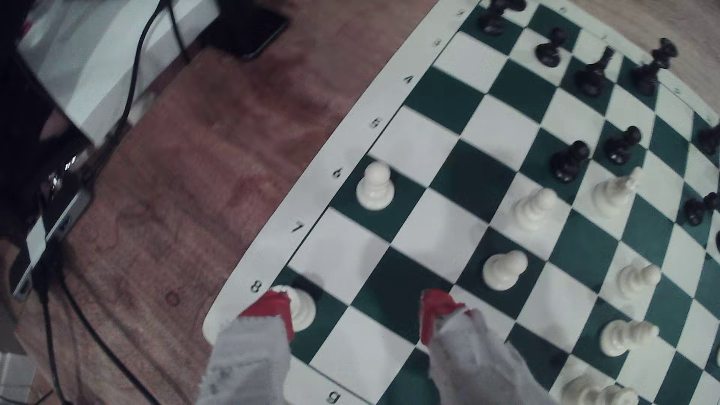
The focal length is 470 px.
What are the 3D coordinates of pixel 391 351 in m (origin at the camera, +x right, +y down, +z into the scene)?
(0.006, 0.065, 0.209)

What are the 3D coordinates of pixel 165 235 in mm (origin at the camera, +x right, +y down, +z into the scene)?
(-114, 12, 223)

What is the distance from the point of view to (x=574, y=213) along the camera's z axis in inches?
8.98

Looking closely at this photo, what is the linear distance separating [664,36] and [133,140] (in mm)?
380

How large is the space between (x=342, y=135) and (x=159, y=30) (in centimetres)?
15.8

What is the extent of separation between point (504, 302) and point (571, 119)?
11.3 cm

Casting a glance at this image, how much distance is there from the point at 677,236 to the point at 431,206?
15.8 centimetres

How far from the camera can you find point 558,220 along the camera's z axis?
8.94 inches

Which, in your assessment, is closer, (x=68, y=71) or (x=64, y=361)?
(x=64, y=361)

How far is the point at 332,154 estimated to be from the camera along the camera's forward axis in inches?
9.27

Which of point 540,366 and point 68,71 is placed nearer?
point 540,366

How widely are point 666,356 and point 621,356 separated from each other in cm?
3.8

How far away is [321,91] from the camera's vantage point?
0.245 metres

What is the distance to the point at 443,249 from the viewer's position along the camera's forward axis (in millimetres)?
223

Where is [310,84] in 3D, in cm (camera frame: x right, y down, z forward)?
(-3.8, -7.1, 24.7)

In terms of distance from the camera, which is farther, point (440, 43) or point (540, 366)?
point (440, 43)

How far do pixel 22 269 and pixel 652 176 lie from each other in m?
0.392

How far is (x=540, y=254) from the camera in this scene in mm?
222

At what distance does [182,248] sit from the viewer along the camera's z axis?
22.2 centimetres

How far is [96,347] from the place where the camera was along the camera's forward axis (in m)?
0.206

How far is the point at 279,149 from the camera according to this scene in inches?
9.31
